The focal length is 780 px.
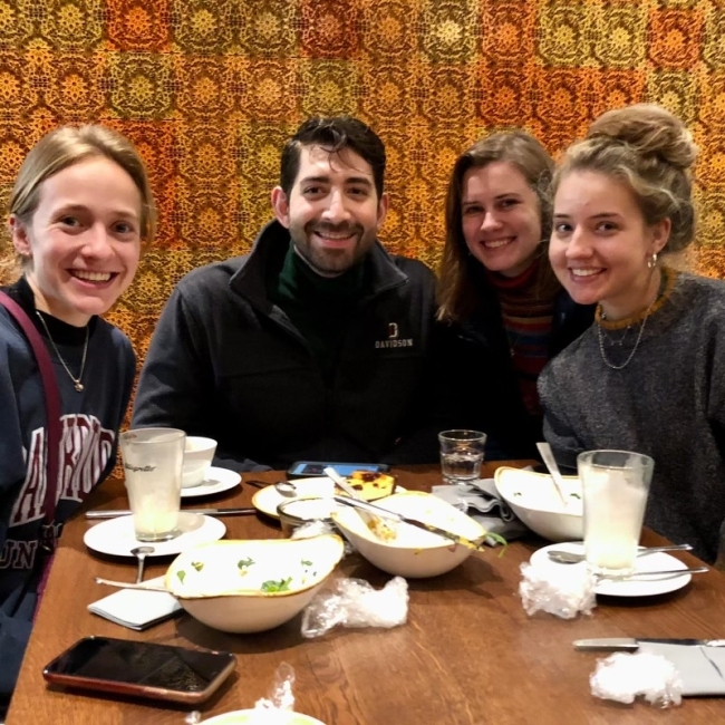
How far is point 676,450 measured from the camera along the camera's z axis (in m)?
1.48

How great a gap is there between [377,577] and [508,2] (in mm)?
2488

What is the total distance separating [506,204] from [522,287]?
23cm

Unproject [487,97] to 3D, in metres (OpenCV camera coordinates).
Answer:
(0.47, -0.99, 2.89)

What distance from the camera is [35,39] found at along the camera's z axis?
8.57 feet

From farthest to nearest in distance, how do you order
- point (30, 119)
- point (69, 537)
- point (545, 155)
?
point (30, 119) → point (545, 155) → point (69, 537)

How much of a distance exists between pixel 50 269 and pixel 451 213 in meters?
1.13

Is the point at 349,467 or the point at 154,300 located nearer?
the point at 349,467

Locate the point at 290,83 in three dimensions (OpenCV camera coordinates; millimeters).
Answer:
(-256, -993, 2758)

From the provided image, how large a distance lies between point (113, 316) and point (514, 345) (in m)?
1.47

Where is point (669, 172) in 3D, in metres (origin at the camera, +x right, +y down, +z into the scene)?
(0.64, -0.40, 1.61)

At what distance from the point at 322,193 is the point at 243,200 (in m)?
0.80

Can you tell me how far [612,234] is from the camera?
62.4 inches

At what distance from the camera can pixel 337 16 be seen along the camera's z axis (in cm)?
274

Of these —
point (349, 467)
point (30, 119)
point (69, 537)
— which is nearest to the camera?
point (69, 537)

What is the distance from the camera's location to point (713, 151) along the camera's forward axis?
3094mm

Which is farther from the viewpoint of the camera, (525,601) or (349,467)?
(349,467)

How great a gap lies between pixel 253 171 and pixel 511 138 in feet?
3.49

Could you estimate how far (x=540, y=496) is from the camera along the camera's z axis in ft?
4.19

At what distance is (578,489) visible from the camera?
128 centimetres

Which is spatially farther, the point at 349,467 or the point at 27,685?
the point at 349,467

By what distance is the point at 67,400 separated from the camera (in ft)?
4.72

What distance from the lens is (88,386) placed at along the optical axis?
4.93 feet
